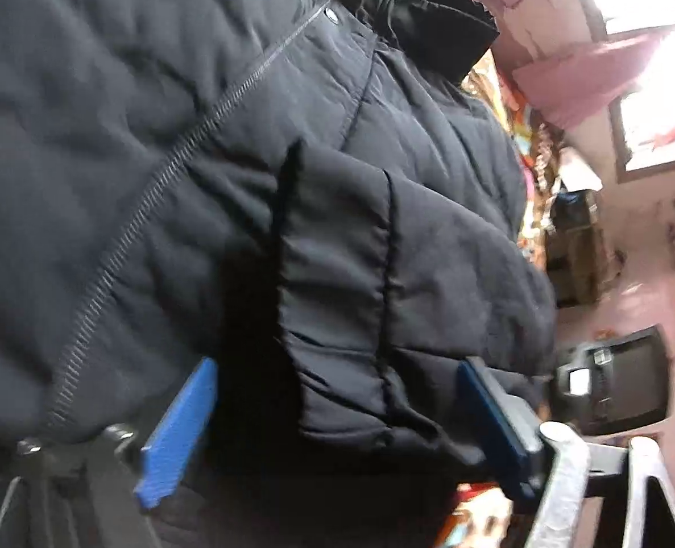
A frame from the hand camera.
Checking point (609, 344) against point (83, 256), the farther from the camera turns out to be point (609, 344).
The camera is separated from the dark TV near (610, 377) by 117.6 centimeters.
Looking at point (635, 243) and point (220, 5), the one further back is point (635, 243).
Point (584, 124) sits 115.3 centimeters from the camera.
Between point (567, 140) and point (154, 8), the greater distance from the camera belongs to point (567, 140).
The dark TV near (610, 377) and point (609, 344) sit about 17.5 centimeters from each other.
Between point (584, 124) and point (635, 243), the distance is 133.2 centimeters.
